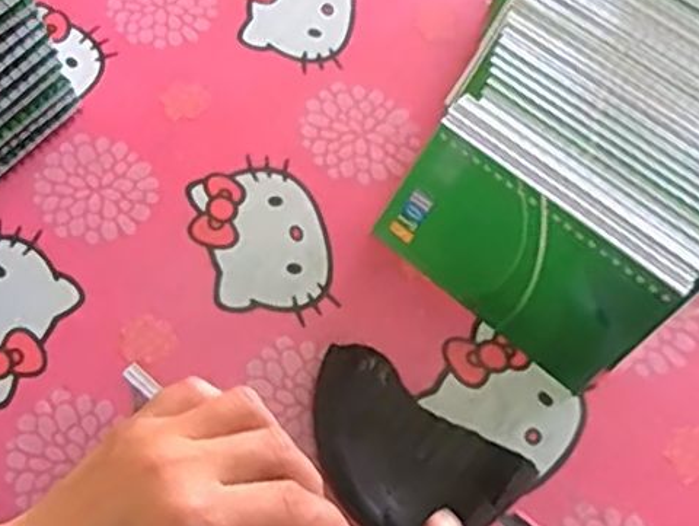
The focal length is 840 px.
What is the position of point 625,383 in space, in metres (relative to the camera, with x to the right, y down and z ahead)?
(0.136, 0.059, 0.453)

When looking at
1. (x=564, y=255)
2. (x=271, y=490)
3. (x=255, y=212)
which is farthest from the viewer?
(x=255, y=212)

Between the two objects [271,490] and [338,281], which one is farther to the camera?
[338,281]

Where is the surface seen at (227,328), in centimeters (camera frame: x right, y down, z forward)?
(-6.3, 3.3, 43.0)

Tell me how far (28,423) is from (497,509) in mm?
222

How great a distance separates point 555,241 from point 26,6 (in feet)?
0.885

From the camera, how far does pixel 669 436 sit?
0.448 metres

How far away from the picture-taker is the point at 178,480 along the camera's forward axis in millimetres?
283

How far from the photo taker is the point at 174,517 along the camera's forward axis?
27.7 centimetres

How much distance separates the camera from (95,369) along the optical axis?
16.14 inches

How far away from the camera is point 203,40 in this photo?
494 mm

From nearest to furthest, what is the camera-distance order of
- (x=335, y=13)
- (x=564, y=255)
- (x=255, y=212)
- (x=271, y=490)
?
(x=271, y=490), (x=564, y=255), (x=255, y=212), (x=335, y=13)

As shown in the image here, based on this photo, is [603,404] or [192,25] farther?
[192,25]

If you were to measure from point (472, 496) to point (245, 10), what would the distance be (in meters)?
0.304

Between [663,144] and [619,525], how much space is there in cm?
18.0

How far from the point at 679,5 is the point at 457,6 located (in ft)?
0.424

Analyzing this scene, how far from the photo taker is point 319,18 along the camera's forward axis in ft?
1.676

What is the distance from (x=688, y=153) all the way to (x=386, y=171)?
148mm

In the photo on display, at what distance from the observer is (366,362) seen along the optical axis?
41.6 centimetres

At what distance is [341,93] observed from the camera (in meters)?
0.493

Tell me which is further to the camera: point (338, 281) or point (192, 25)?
point (192, 25)

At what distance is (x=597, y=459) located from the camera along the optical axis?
437 millimetres

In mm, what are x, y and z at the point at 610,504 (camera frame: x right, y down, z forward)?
(121, 113, 430)
